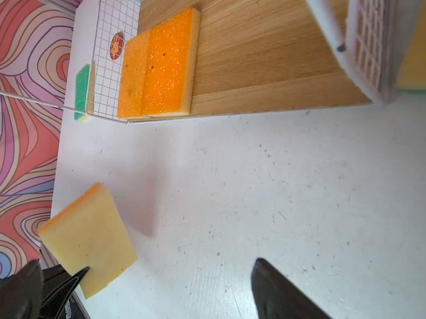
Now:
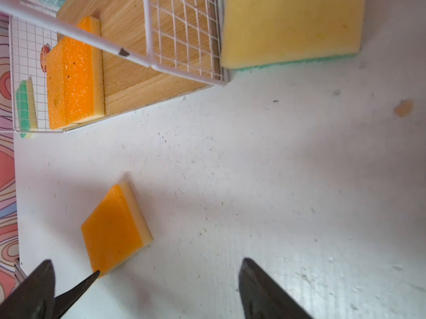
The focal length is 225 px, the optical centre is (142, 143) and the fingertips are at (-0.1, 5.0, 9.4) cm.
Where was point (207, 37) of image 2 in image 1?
[378, 46]
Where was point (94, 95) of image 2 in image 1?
[184, 91]
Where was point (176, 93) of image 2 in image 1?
[304, 105]
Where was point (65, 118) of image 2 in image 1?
[140, 109]
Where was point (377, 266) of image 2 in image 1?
out of view
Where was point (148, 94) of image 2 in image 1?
[258, 101]
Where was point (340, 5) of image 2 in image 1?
out of view
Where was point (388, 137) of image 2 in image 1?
out of view
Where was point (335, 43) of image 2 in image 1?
out of view
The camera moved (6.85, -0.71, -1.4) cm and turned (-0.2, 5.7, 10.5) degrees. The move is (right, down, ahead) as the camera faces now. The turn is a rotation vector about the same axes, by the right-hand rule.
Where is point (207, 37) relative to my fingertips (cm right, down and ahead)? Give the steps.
Match in image 1: (378, 46)
Lens distortion: small
With the camera's turn undone = (378, 46) rotated by (0.2, -5.7, -10.5) degrees = (317, 18)
Shift in x = 317 - 207 = 110 px
Pixels from centre = 317 - 142 = 175 px
Depth = (focal length * move right - pixels from centre * move ahead) / shift = (225 * 6.85 - 175 * (-1.4)) / 110 = (1541.25 - (-245)) / 110 = 1786.25 / 110 = 16.2 cm
Right of the camera ~ 4.7 cm
Down from the camera ~ -7.2 cm
From the fingertips = (right, down, depth) - fingertips = (4.7, -7.2, 16.2) - (-0.1, 5.0, 9.4) = (4.8, -12.2, 6.8) cm
Would closing now pinch that exact spot? no
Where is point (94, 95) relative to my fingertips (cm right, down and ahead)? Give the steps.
Match in image 1: (184, 91)
Lens distortion: small
With the camera's turn undone = (184, 91) rotated by (0.2, -5.7, -10.5) degrees = (151, 86)
Shift in x = 151 - 94 = 57 px
Pixels from centre = 151 - 142 = 9 px
Depth = (focal length * move right - pixels from centre * move ahead) / shift = (225 * 6.85 - 9 * (-1.4)) / 57 = (1541.25 - (-12.6)) / 57 = 1553.85 / 57 = 27.3 cm
Right of the camera ~ -5.8 cm
Down from the camera ~ -5.5 cm
From the fingertips = (right, down, depth) - fingertips = (-5.8, -5.5, 27.3) - (-0.1, 5.0, 9.4) = (-5.7, -10.5, 17.9) cm
Would closing now pinch that exact spot? no
